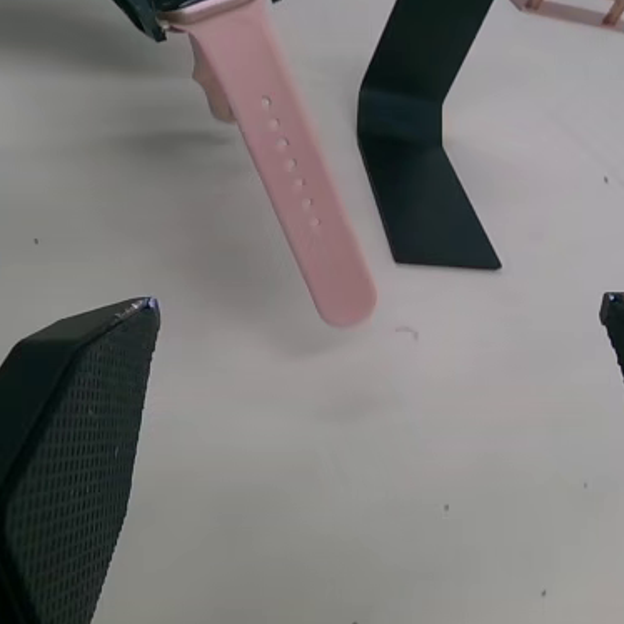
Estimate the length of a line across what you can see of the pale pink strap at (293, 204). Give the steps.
Physical size ≈ 11.0 cm
Edges: (220, 11), (340, 326)
Size in pixels = √((340 − 220)² + (326 − 11)²) = 337 px
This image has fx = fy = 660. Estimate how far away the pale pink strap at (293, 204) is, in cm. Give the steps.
Distance from the camera = focal length × physical size ÷ size in pixels = 660 × 11.0 ÷ 337 = 21.5 cm
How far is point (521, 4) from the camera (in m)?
0.585
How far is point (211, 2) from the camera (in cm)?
20.4
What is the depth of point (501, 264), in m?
0.309
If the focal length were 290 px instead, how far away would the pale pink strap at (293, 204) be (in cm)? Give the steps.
Distance from the camera = focal length × physical size ÷ size in pixels = 290 × 11.0 ÷ 337 = 9.5 cm
